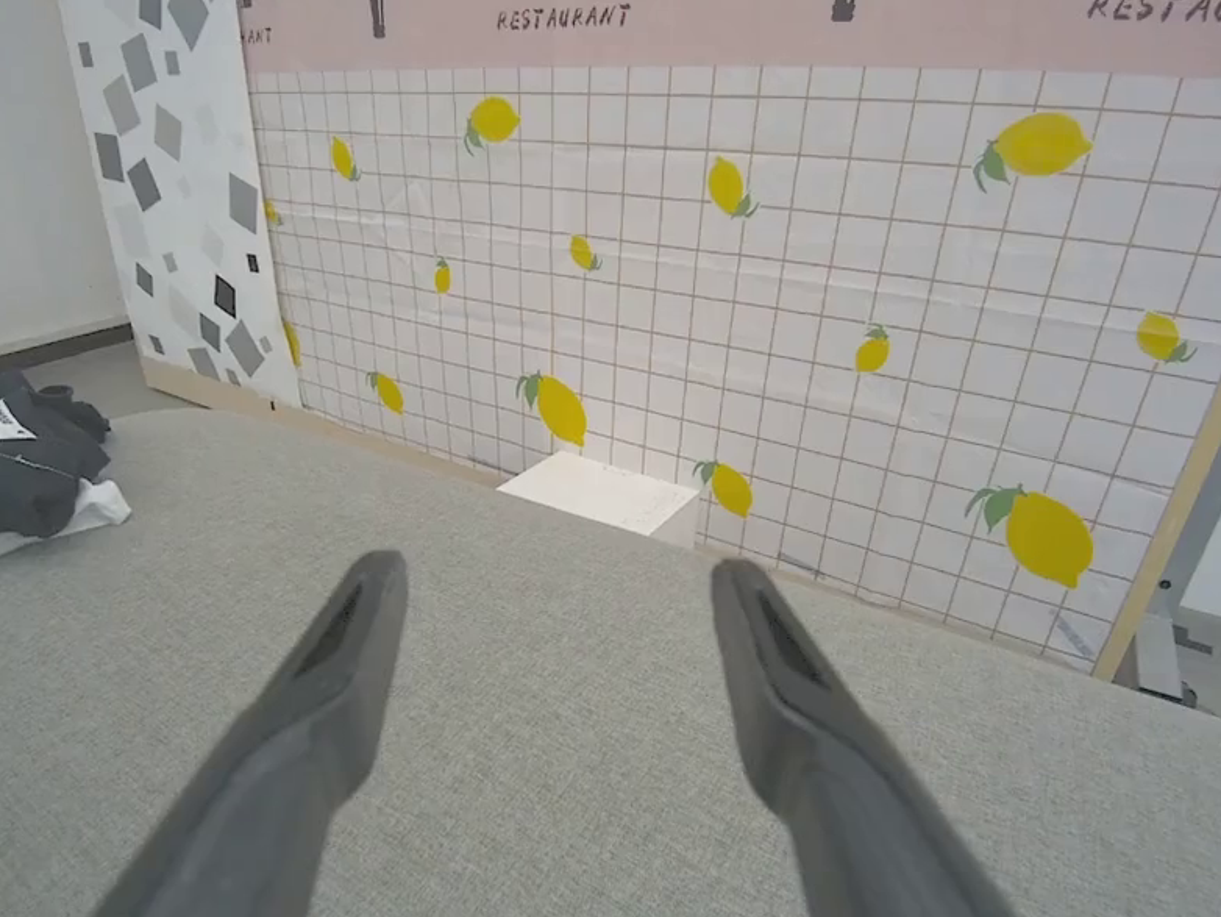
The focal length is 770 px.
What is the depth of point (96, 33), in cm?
127.1
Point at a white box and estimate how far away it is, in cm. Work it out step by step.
Pixel: (637, 503)
Opposite edges: (528, 470), (697, 521)
Apparent span = sqrt((697 - 528)^2 + (521 - 470)^2) = 177 px
True span: about 22.2 cm
Distance = focal length * true span / apparent span = 770 * 22.2 / 177 = 96.6 cm
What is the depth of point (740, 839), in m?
0.258
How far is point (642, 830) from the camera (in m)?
0.262
